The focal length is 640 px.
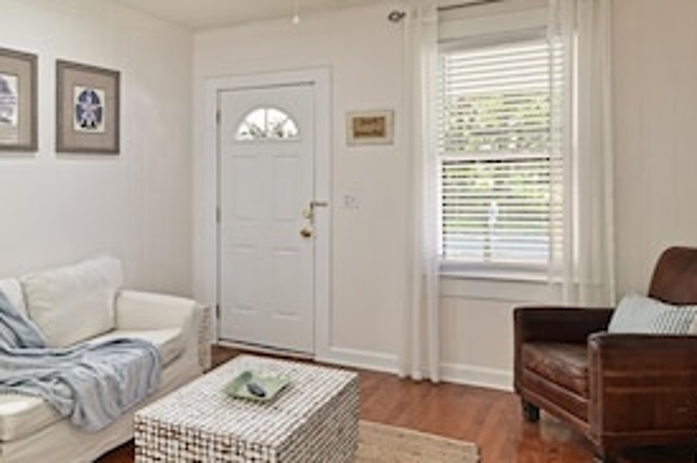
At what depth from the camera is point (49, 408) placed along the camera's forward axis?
8.47ft

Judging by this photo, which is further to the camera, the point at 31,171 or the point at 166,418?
the point at 31,171

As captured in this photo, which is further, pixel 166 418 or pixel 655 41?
pixel 655 41

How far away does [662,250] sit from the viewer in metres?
3.93

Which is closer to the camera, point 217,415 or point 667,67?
point 217,415

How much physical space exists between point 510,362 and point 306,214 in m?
1.61

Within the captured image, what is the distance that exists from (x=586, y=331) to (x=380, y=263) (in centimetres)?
133

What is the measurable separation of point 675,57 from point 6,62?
3.71 m

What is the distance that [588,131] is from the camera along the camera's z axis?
153 inches

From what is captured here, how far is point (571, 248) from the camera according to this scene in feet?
13.0

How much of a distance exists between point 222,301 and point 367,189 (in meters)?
1.49

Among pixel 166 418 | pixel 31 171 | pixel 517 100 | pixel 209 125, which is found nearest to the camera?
pixel 166 418

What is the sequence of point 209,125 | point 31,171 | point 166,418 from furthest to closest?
1. point 209,125
2. point 31,171
3. point 166,418

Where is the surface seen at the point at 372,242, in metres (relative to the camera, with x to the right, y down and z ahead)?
(0.11, 0.05, 4.53)

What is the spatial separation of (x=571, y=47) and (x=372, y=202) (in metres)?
1.56

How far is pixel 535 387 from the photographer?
142 inches

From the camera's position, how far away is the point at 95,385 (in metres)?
2.76

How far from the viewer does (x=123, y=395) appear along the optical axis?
9.71 feet

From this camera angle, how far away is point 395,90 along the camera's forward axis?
4.34 meters

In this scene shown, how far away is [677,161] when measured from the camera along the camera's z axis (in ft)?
12.6

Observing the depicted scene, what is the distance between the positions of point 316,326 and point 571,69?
238 cm

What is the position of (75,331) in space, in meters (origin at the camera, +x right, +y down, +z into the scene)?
(-1.52, 0.54, 3.38)

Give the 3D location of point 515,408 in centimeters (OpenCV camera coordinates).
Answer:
(87, 96, 398)
